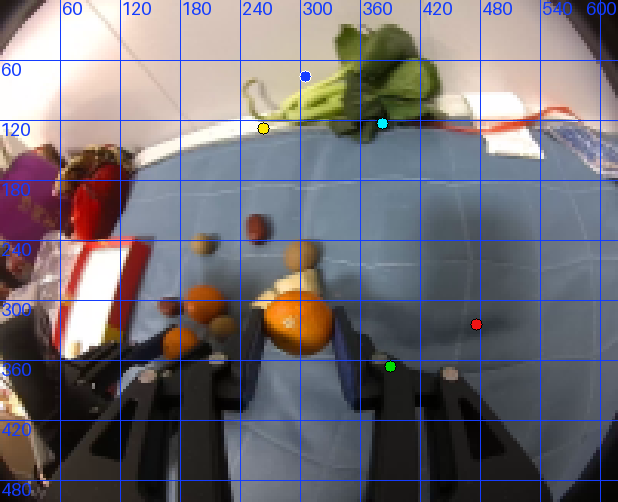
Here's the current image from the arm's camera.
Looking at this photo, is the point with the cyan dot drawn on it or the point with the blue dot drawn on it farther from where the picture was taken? The point with the blue dot drawn on it is further away.
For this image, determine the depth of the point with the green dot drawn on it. It's about 7.1 centimetres away.
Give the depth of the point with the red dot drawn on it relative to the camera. It's roughly 11.3 centimetres from the lens.
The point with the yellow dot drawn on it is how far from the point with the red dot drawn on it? Close to 31.3 centimetres.
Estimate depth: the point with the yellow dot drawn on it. 28.3 centimetres or so.
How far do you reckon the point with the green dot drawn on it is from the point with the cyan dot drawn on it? My estimate is 22.0 centimetres.
